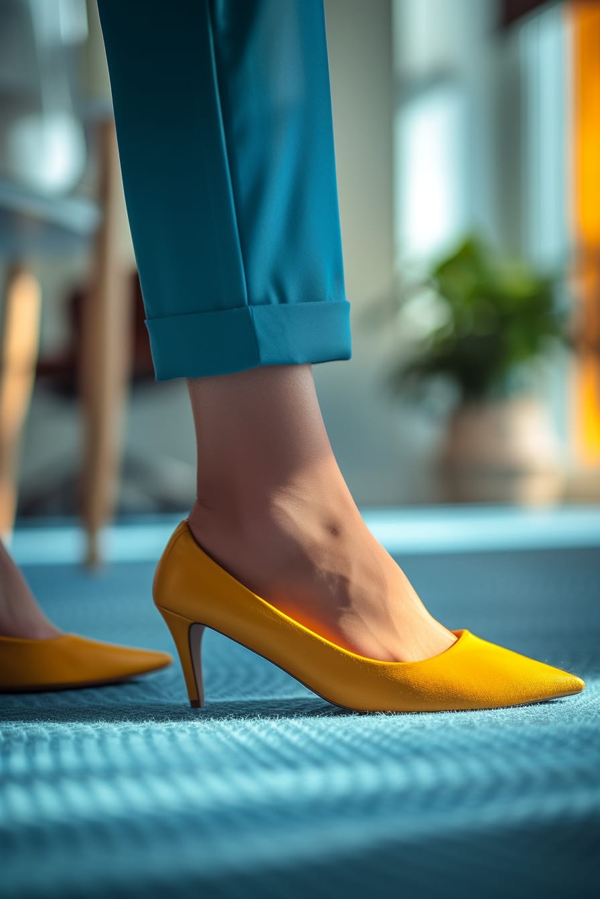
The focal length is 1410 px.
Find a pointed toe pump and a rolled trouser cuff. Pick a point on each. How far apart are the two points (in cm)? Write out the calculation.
Pointed toe pump: at (333, 664), depth ≈ 78.5 cm
Rolled trouser cuff: at (250, 339), depth ≈ 79.0 cm
Gap in the image plane ≈ 18.7 cm
Depth gap = 79.0 - 78.5 = 0.5 cm
Distance = √(gap in the image plane² + depth gap²) = √(18.7² + 0.5²) = 18.7 cm
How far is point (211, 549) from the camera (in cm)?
82.2
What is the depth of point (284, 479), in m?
0.81
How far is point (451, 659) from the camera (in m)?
0.79
